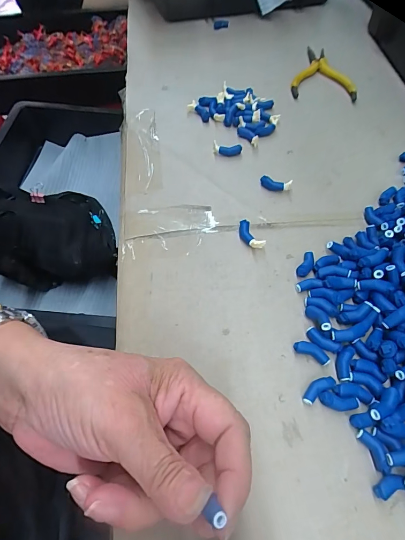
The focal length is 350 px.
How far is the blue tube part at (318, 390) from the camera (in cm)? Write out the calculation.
Edges: (302, 401), (333, 378)
Physical size ≈ 2.5 cm
Size in pixels = sqrt((333 - 302)^2 + (401 - 378)^2) = 39 px
Distance = focal length * physical size / size in pixels = 350 * 2.5 / 39 = 22.4 cm
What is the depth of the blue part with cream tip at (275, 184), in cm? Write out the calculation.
Edges: (260, 181), (291, 187)
Physical size ≈ 2.9 cm
Size in pixels = sqrt((291 - 260)^2 + (187 - 181)^2) = 32 px
Distance = focal length * physical size / size in pixels = 350 * 2.9 / 32 = 31.7 cm
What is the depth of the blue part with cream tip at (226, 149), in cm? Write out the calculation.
Edges: (213, 148), (241, 151)
Physical size ≈ 2.9 cm
Size in pixels = sqrt((241 - 213)^2 + (151 - 148)^2) = 28 px
Distance = focal length * physical size / size in pixels = 350 * 2.9 / 28 = 36.2 cm
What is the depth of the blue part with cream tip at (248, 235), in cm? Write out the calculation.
Edges: (239, 221), (262, 248)
Physical size ≈ 2.9 cm
Size in pixels = sqrt((262 - 239)^2 + (248 - 221)^2) = 35 px
Distance = focal length * physical size / size in pixels = 350 * 2.9 / 35 = 29.0 cm
